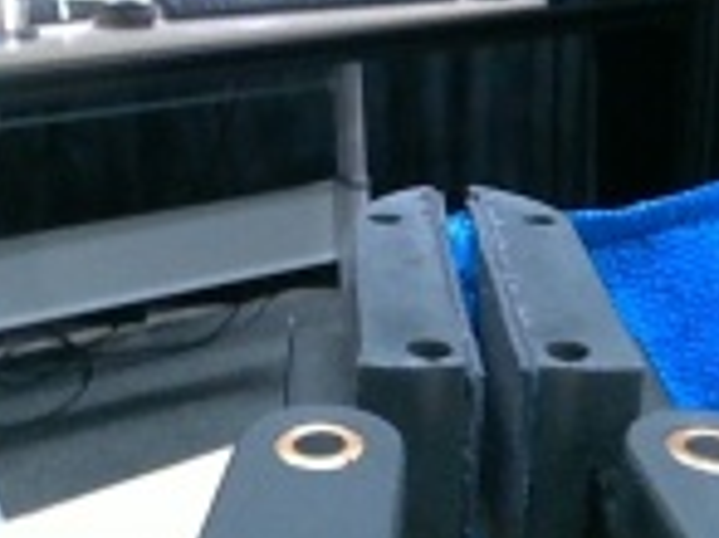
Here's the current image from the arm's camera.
[request] I want to know how far the desk seen at column 149, row 46 is from the camera. [meters]
[reply] 1.23
[request] I want to know how far the surface at column 56, row 202 is from the camera. [meters]
[reply] 2.05
[request] I want to know how far the surface at column 427, row 66 is from the camera. [meters]
[reply] 2.38
[request] I want to know how far the surface at column 604, row 7 is from the camera. [meters]
[reply] 1.41
[request] I want to know how far the surface at column 535, row 286 is from the camera. [meters]
[reply] 0.09
[request] I want to know how far the surface at column 711, row 56 is from the camera. [meters]
[reply] 1.49
[request] depth check: the surface at column 652, row 520 beyond the surface at column 276, row 149?
[reply] Nope
[request] Give an estimate of the distance between the desk seen at column 149, row 46 and the surface at column 276, row 149. [meters]
[reply] 1.04
